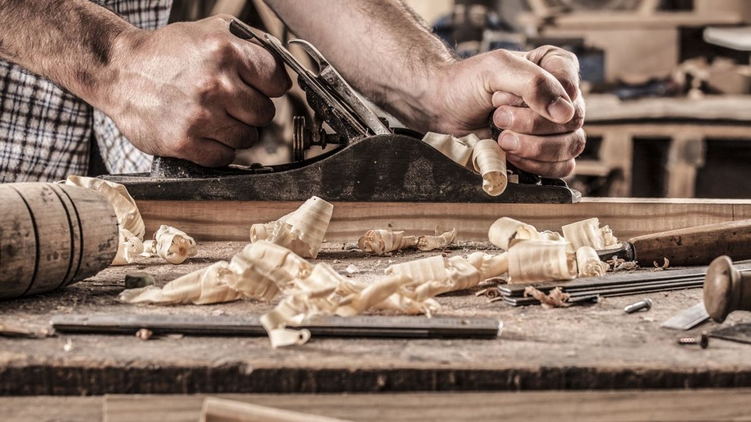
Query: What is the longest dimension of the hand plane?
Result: 377 millimetres
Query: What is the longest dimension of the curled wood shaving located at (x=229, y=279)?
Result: 112 millimetres
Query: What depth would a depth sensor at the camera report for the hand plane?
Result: 966 millimetres
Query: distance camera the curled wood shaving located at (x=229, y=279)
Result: 706 millimetres
